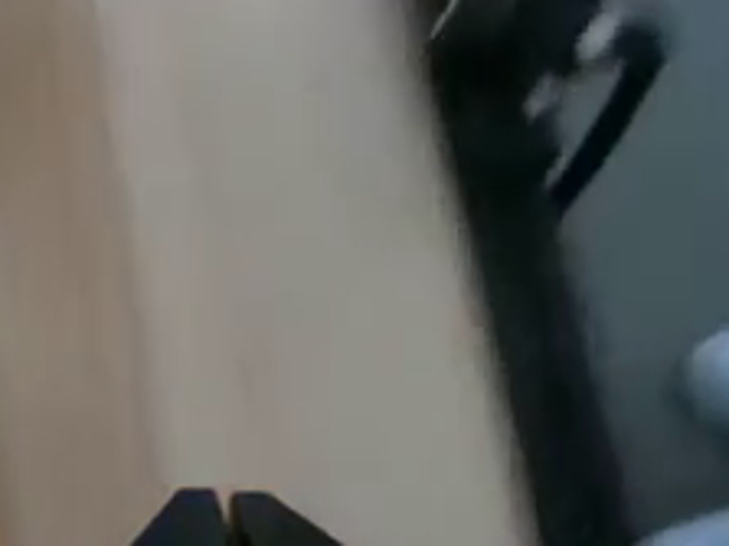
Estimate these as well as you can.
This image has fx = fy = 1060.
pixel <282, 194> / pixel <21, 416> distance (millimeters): 68
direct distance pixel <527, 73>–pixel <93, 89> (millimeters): 84
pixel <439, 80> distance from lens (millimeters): 229
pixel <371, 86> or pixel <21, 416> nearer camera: pixel <21, 416>
